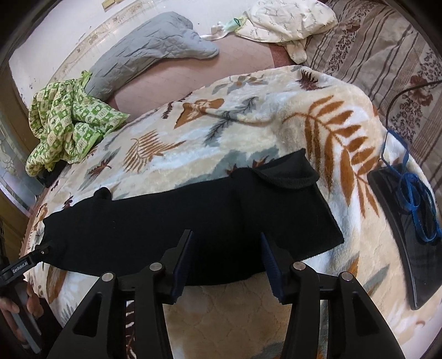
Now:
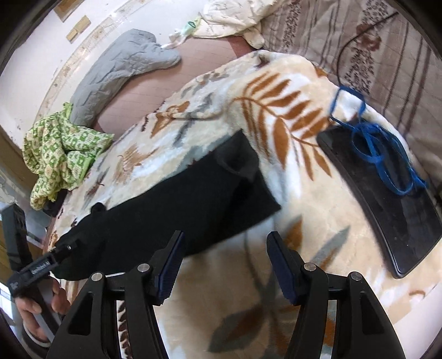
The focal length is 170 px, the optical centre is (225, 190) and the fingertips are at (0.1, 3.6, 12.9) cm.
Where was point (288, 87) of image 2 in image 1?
[350, 118]
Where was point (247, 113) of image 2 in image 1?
[311, 133]
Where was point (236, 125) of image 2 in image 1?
[291, 141]
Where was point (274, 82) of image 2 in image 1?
[339, 109]
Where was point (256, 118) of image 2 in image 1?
[323, 142]
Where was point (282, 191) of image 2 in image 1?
[342, 225]
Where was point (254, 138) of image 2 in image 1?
[314, 161]
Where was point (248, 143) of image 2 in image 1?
[310, 166]
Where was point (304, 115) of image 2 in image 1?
[361, 151]
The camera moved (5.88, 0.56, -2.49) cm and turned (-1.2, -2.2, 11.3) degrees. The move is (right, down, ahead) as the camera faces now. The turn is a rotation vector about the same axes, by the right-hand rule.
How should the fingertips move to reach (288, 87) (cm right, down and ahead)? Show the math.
Same point in image 1: (350, 118)
Lens distortion: too large to triangulate
Depth by eye ~ 16.2 cm
Right of the camera ~ 7.3 cm
Down from the camera ~ -11.9 cm
From the fingertips = (right, down, depth) - fingertips = (7.3, -11.9, 16.2) - (0.1, 3.6, 12.9) = (7.2, -15.5, 3.3) cm
Is that point where the fingertips would close? no
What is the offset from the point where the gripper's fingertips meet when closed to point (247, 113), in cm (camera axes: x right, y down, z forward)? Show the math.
Same point in image 1: (311, 133)
Lens distortion: too large to triangulate
Depth by eye ~ 18.1 cm
Right of the camera ~ 2.6 cm
Down from the camera ~ -8.9 cm
From the fingertips = (right, down, depth) - fingertips = (2.6, -8.9, 18.1) - (0.1, 3.6, 12.9) = (2.5, -12.5, 5.2) cm
Is that point where the fingertips would close? no
